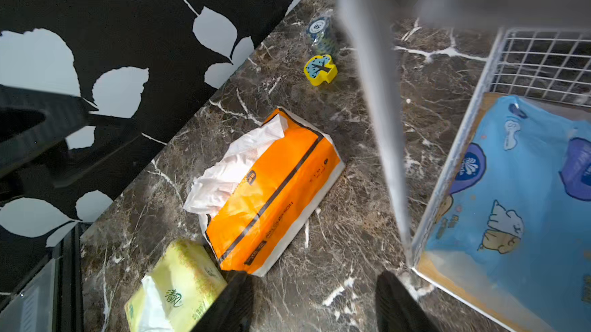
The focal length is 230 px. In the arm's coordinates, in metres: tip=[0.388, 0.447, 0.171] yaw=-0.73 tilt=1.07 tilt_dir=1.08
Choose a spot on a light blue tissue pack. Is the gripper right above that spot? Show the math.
Light blue tissue pack: pixel (515, 221)
Spot straight below the gripper: (374, 292)
Gap right in the image ≈ 0.119 m
Gap up in the image ≈ 0.044 m
Image right, in the arm's axes = (cos(yaw), sin(yaw)) = (cos(-0.73), sin(-0.73)) = (0.745, -0.667)
Image up, in the arm's axes = (-sin(yaw), cos(yaw)) = (0.667, 0.745)
Move = gap right × image right + gap up × image up = 0.119 × (0.745, -0.667) + 0.044 × (0.667, 0.745) = (0.118, -0.047) m
Goal = tip + move = (0.388, 0.447) + (0.118, -0.047) = (0.506, 0.400) m
Distance to move = √(0.118² + (-0.047)²) = 0.127 m
Lined up (within 0.02 m)? 0.127 ≥ 0.02, so no
